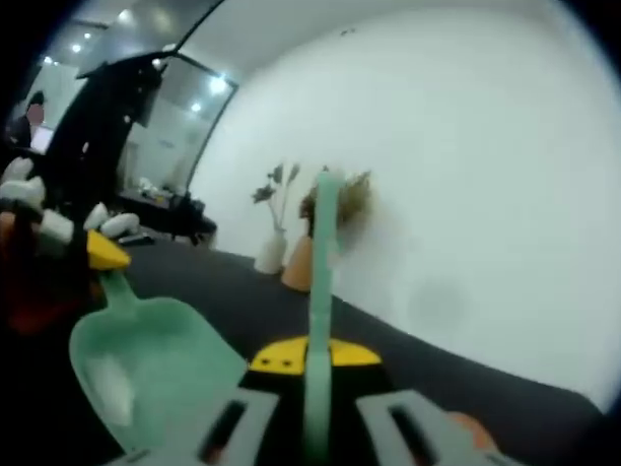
Operator: Compute the depth of point (x=380, y=324) in camera coordinates. Use a full sentence.
Robot: In this image, the depth of point (x=380, y=324) is roughly 459 mm.
Operator: So how far is point (x=380, y=324) from point (x=267, y=131)? Use a full sentence.
Robot: In the real scene, point (x=380, y=324) and point (x=267, y=131) are separated by 1169 mm, point to point.
Operator: closer to camera: point (x=267, y=131) or point (x=152, y=204)? Use a full sentence.
Robot: Weighing point (x=267, y=131) against point (x=152, y=204) for camera distance, the nearer is point (x=152, y=204).
Operator: depth of point (x=369, y=195)
Use a full sentence.
Robot: The range from the camera to point (x=369, y=195) is 614 mm.
